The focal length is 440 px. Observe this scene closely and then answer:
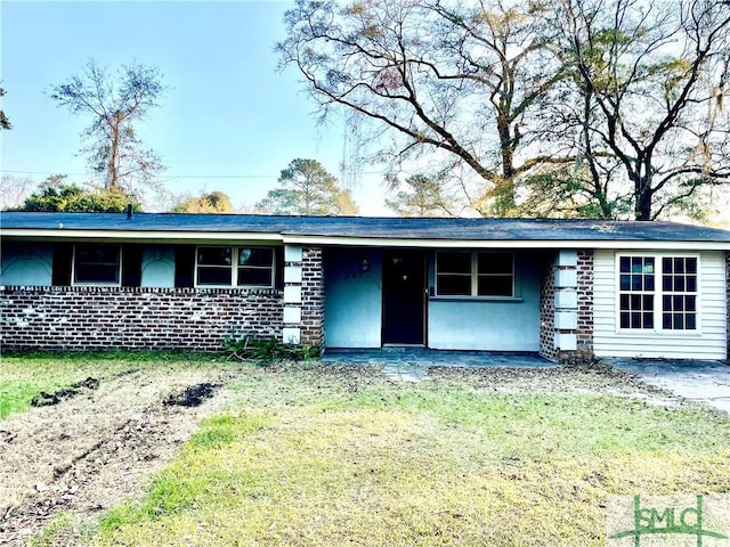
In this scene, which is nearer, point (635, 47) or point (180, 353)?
point (180, 353)

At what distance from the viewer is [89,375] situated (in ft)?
21.6

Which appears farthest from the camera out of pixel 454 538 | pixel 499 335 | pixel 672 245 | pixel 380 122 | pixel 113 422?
pixel 380 122

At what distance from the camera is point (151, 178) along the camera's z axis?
79.7 feet

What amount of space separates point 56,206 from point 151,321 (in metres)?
14.9

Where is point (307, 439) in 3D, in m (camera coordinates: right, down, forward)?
(-0.52, 1.49, 3.98)

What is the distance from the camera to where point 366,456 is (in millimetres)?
3613

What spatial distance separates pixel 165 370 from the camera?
23.0ft

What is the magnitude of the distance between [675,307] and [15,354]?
12122 millimetres

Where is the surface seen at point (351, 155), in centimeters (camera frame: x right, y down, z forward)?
(-59, -532, 2005)

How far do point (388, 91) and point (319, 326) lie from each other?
15250 millimetres

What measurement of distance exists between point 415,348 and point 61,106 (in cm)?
2365

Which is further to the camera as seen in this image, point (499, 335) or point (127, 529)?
point (499, 335)

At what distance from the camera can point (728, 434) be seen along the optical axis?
4.23 meters

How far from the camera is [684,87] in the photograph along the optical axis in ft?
52.2

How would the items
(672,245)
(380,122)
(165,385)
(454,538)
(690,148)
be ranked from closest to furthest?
1. (454,538)
2. (165,385)
3. (672,245)
4. (690,148)
5. (380,122)

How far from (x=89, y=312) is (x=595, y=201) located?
1728cm

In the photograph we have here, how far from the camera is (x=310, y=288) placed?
8273 millimetres

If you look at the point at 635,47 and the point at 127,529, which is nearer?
the point at 127,529

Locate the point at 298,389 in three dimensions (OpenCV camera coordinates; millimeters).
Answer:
(-882, 1530, 5875)

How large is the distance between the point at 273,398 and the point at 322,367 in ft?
6.55

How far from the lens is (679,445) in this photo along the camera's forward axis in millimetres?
3949

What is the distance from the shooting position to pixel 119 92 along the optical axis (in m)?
24.0
